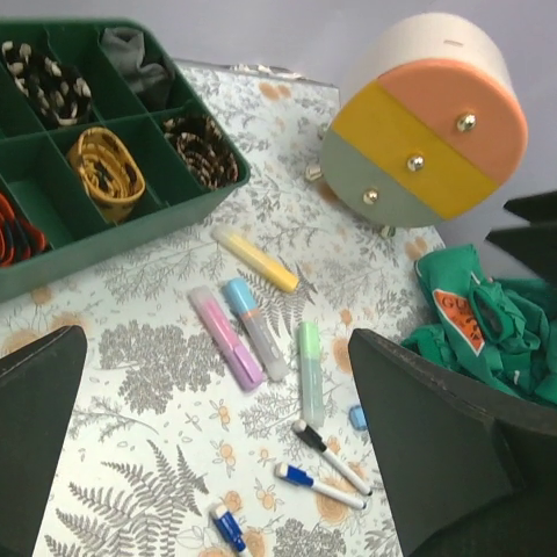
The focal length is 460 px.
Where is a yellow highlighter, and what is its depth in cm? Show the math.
Pixel: (231, 240)
Edges: (215, 228), (295, 287)
Span in pixels = sqrt((295 - 215)^2 + (287 - 228)^2) = 99 px
Actual span: about 11.8 cm
Distance = focal length * actual span / span in pixels = 460 * 11.8 / 99 = 54.8 cm
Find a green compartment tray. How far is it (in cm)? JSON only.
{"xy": [4, 147], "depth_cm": 38.2}
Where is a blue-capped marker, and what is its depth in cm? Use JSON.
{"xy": [288, 472], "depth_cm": 43.2}
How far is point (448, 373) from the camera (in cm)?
10.2
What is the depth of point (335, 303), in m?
0.59
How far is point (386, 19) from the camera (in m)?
0.81
